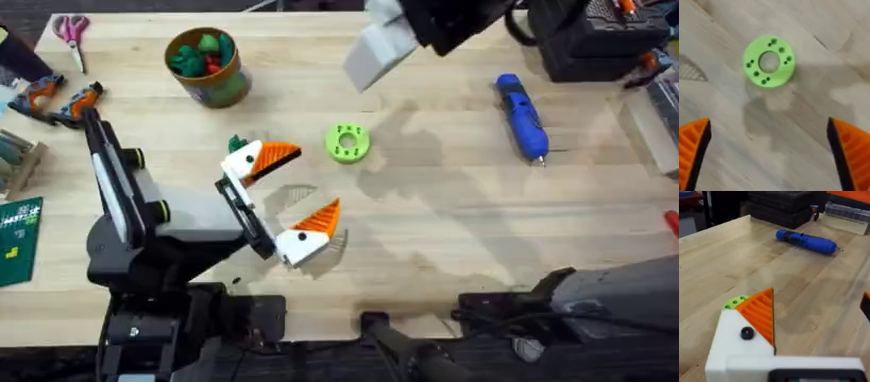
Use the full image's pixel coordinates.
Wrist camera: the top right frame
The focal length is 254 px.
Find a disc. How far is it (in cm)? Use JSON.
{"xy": [769, 60], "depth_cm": 44.5}
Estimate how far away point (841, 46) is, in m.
0.44
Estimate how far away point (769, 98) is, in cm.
45.8
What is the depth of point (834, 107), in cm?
45.5
